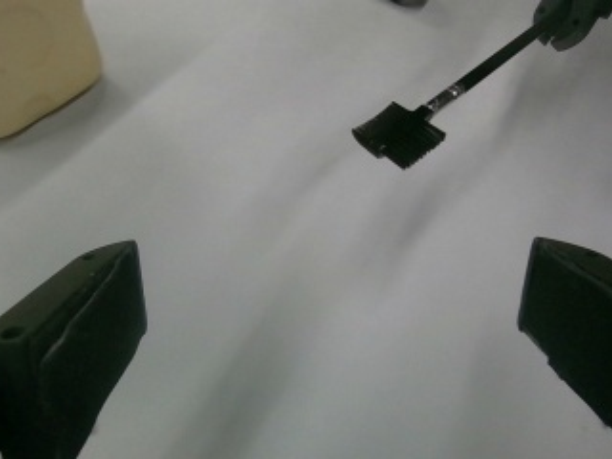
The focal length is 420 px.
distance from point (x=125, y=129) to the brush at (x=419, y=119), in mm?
Around 148 mm, point to point.

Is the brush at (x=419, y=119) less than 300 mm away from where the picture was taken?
Yes

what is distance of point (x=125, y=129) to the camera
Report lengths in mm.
212 mm from the camera.

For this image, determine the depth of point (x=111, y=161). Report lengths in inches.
Around 7.9 in.

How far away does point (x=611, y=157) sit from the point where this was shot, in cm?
Estimated at 24.6 cm.

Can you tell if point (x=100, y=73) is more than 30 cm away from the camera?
No

